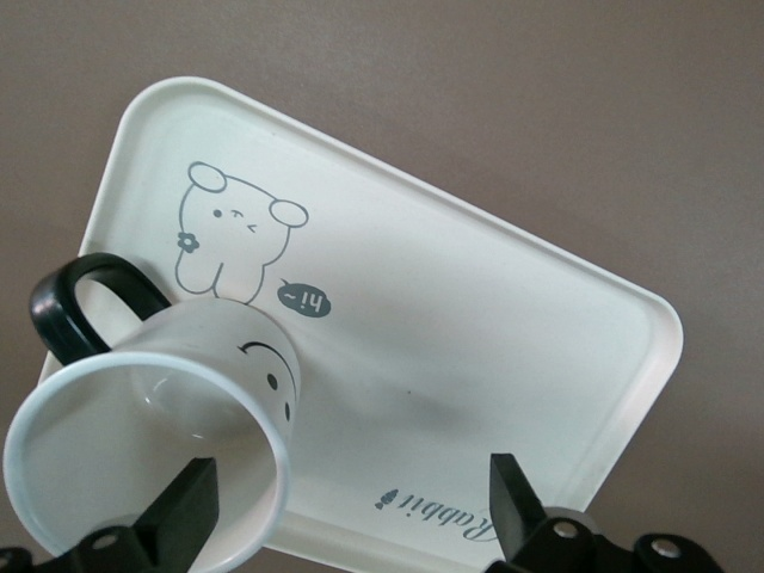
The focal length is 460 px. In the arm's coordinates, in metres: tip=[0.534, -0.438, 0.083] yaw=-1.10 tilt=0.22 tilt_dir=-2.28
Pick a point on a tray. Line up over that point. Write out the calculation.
Tray: at (503, 321)
Going straight down, the gripper lands at: (352, 361)
Offset right in the image ≈ 0.083 m
Offset up in the image ≈ 0.017 m
Image right, in the arm's axes = (cos(yaw), sin(yaw)) = (cos(-1.10), sin(-1.10)) = (0.454, -0.891)
Image up, in the arm's axes = (-sin(yaw), cos(yaw)) = (0.891, 0.454)
Move = offset right × image right + offset up × image up = 0.083 × (0.454, -0.891) + 0.017 × (0.891, 0.454) = (0.053, -0.066) m
Target = tip + move = (0.534, -0.438) + (0.053, -0.066) = (0.587, -0.504) m
Distance to move = √(0.053² + (-0.066)²) = 0.085 m
Lined up already (within 0.02 m)? 0.085 ≥ 0.02, so no
